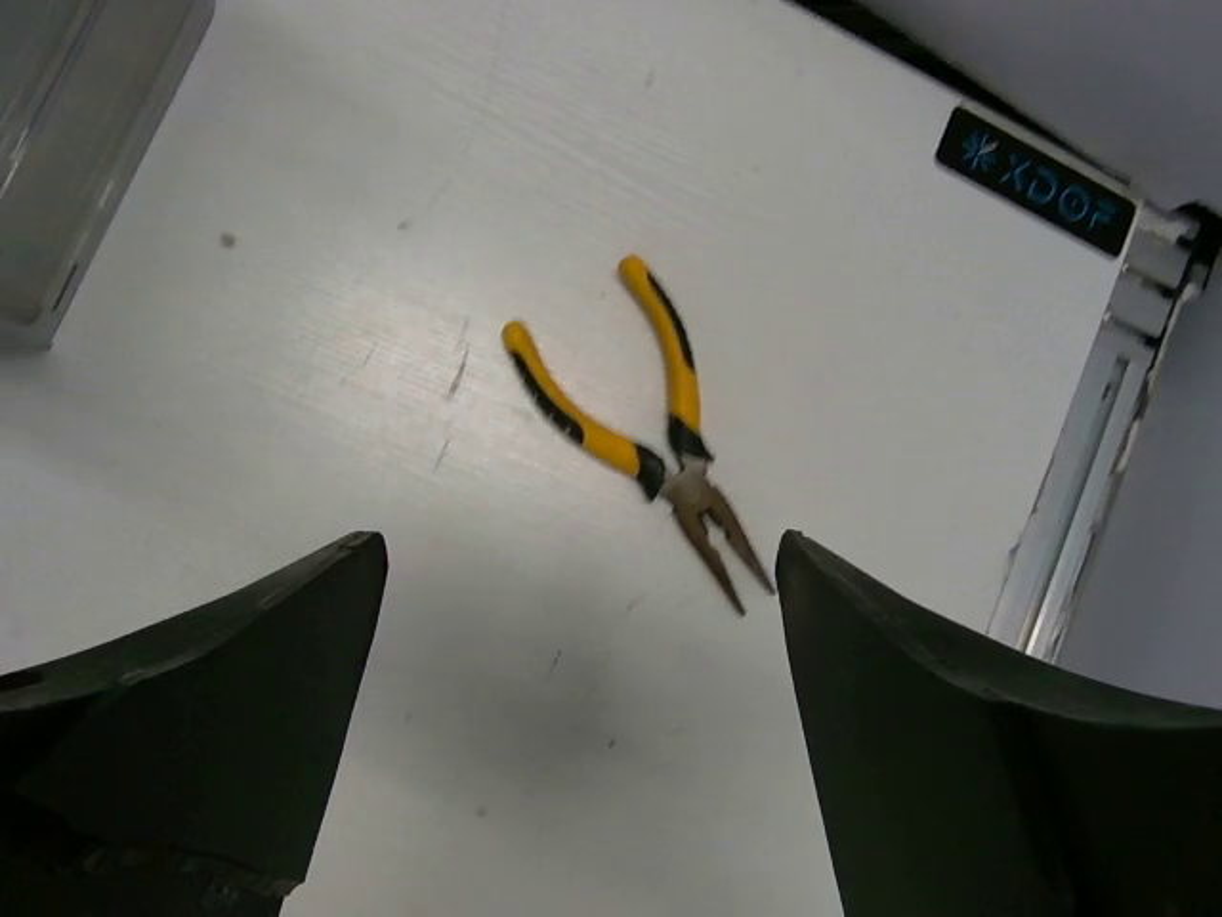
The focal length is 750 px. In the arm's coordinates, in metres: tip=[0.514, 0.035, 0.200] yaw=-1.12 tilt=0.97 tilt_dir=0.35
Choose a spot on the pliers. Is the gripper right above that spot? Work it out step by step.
Pliers: pixel (697, 501)
Spot straight below the gripper: (538, 539)
Gap right in the picture ≈ 0.070 m
Gap up in the picture ≈ 0.017 m
Picture right, in the arm's axes = (cos(yaw), sin(yaw)) = (cos(-1.12), sin(-1.12)) = (0.436, -0.900)
Picture up, in the arm's axes = (-sin(yaw), cos(yaw)) = (0.900, 0.436)
Move = gap right × picture right + gap up × picture up = 0.070 × (0.436, -0.900) + 0.017 × (0.900, 0.436) = (0.046, -0.056) m
Target = tip + move = (0.514, 0.035) + (0.046, -0.056) = (0.560, -0.021) m
Distance to move = √(0.046² + (-0.056)²) = 0.072 m
Lined up (within 0.02 m)? 0.072 ≥ 0.02, so no
